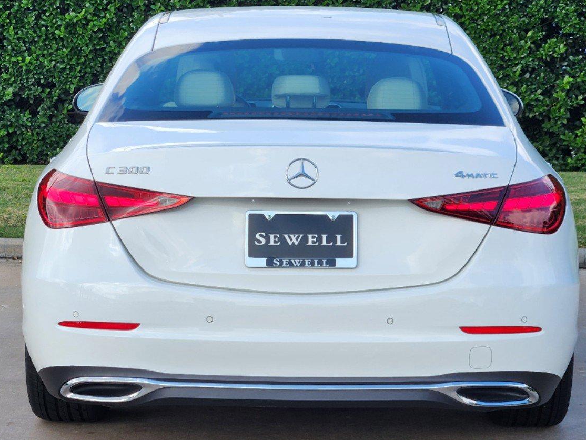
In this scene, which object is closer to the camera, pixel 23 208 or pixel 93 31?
pixel 23 208

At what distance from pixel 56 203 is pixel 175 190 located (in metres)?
0.44

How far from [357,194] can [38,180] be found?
1155 mm

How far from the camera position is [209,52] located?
429 cm

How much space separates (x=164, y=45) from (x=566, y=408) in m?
2.14

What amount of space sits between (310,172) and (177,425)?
4.78 feet

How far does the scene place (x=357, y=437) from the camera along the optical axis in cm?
418

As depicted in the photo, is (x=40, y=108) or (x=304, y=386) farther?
(x=40, y=108)

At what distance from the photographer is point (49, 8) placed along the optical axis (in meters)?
12.0

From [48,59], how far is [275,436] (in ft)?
28.8

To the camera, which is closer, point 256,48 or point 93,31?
point 256,48

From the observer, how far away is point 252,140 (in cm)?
342

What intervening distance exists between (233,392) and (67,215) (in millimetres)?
781

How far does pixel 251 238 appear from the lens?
3.35m

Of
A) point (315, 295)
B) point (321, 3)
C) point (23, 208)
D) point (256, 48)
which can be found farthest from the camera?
point (321, 3)

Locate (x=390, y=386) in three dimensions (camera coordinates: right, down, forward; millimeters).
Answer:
(307, 527, 3401)

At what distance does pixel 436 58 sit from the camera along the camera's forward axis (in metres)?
4.28

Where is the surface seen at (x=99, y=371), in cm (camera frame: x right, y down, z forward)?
(-62, 49, 345)

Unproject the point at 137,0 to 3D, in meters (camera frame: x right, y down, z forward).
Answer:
(-1.72, -2.42, 11.96)

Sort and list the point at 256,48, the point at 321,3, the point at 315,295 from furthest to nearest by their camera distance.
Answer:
1. the point at 321,3
2. the point at 256,48
3. the point at 315,295

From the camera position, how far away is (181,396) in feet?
11.2

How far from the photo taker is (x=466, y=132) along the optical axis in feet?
12.0

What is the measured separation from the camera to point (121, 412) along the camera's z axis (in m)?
4.45
